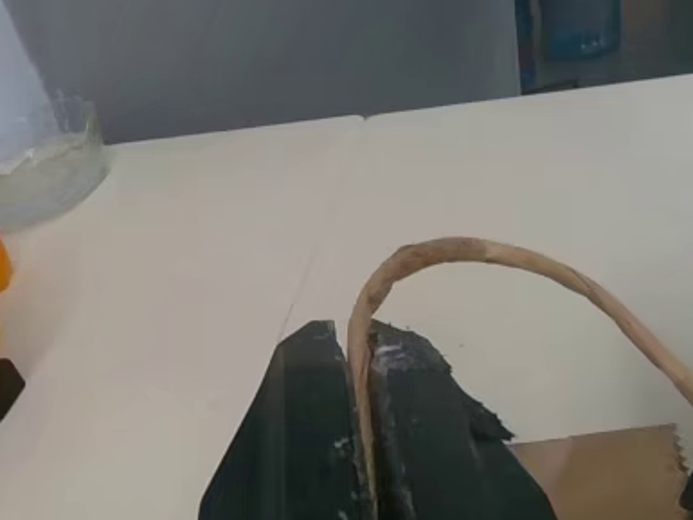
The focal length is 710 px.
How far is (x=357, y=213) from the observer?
0.53 meters

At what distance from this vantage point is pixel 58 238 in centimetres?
58.8

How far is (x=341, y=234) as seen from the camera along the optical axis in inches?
19.89

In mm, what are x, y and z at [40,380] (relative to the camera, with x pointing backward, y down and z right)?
(-432, 76, -193)

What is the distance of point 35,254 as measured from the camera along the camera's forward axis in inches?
22.45

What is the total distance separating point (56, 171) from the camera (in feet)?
2.04

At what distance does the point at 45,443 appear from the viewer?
385 mm

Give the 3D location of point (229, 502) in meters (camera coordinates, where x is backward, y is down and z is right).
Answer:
(-0.064, 0.022, -0.011)

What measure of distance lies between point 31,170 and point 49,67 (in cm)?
22.6

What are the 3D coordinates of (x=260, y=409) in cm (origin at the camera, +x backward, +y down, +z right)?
(-7.4, 1.6, -0.9)

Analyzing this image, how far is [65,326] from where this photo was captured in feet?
1.56

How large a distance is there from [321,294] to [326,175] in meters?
0.17

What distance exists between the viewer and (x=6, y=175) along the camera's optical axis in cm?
59.7

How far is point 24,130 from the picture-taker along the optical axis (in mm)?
729
